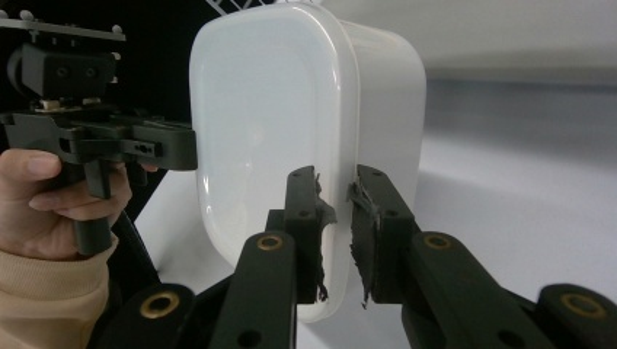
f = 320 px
The distance from the camera to the surface at (179, 224) exceeds that to the surface at (377, 26) by four inches.
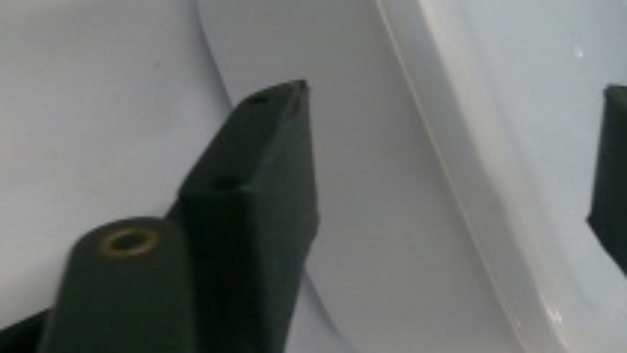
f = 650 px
The distance from the camera to the surface at (343, 315) exceeds that to the surface at (90, 298) by three inches.
